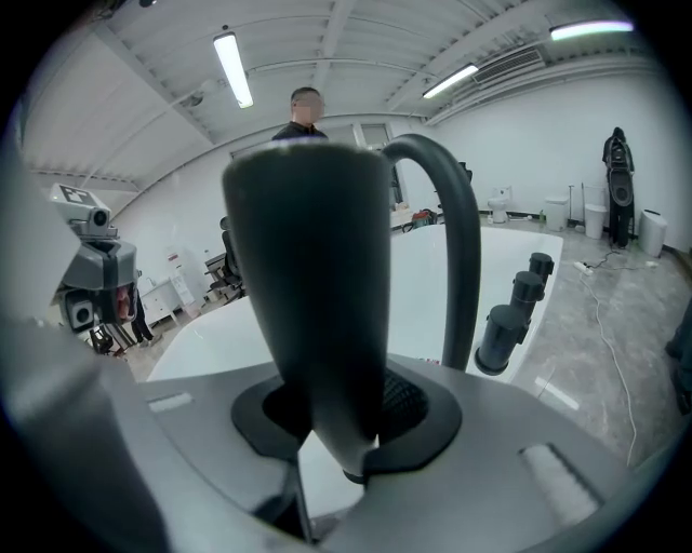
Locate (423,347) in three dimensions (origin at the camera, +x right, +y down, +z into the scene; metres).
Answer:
(0.308, 0.318, 0.618)

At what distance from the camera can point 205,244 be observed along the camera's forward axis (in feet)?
8.160

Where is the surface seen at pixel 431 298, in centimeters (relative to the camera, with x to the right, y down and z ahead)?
(42.0, 13.7, 78.0)

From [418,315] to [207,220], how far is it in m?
3.640

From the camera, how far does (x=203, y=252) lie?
249.9cm

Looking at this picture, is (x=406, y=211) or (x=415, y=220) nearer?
(x=415, y=220)

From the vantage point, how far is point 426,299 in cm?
78.5

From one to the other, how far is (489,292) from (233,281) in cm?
252.0

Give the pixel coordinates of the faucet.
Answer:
[458, 248]

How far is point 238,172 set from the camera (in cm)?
6.4

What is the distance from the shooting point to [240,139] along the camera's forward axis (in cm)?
214.2

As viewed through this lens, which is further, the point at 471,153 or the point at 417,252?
the point at 471,153

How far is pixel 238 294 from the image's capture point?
232.5cm

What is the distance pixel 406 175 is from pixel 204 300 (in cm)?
514.0

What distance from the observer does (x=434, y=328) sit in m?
0.681

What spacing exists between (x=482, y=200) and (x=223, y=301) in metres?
5.608

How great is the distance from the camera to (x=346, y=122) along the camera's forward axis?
2.656m

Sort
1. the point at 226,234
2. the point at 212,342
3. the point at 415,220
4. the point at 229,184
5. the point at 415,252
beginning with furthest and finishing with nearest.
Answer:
the point at 415,220 > the point at 226,234 > the point at 415,252 > the point at 212,342 > the point at 229,184
